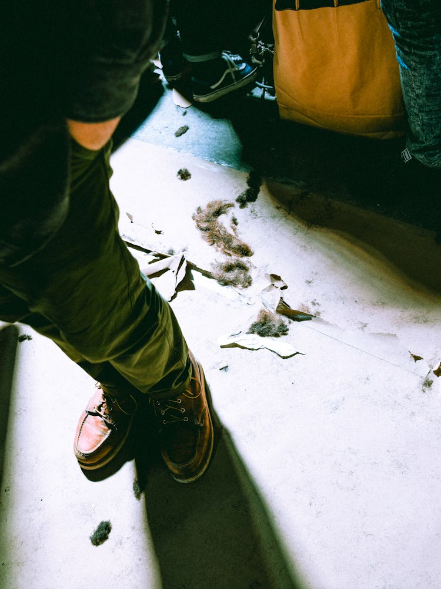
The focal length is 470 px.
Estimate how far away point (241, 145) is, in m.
1.398
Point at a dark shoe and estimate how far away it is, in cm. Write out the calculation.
Position in the image: (187, 429)
Edges: (183, 482), (190, 352)
Apparent size = √((190 - 183)² + (482 - 352)²) = 130 px
Real size ≈ 25.7 cm
Depth = focal length × real size / apparent size = 470 × 25.7 / 130 = 92.9 cm
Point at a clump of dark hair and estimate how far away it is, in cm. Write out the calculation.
Position in the image: (220, 230)
Edges: (200, 207), (241, 257)
Apparent size = √((241 - 200)² + (257 - 207)²) = 65 px
Real size ≈ 17.2 cm
Depth = focal length × real size / apparent size = 470 × 17.2 / 65 = 124.4 cm
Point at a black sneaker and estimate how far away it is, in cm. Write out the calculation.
Position in the image: (226, 79)
Edges: (193, 95), (256, 66)
Apparent size = √((256 - 193)² + (95 - 66)²) = 69 px
Real size ≈ 21.7 cm
Depth = focal length × real size / apparent size = 470 × 21.7 / 69 = 147.8 cm
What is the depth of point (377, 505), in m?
0.866
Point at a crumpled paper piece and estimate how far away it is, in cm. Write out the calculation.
Position in the image: (257, 343)
Edges: (219, 337), (301, 352)
Apparent size = √((301 - 219)² + (352 - 337)²) = 83 px
Real size ≈ 18.8 cm
Depth = focal length × real size / apparent size = 470 × 18.8 / 83 = 106.5 cm
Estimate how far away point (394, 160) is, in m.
1.180
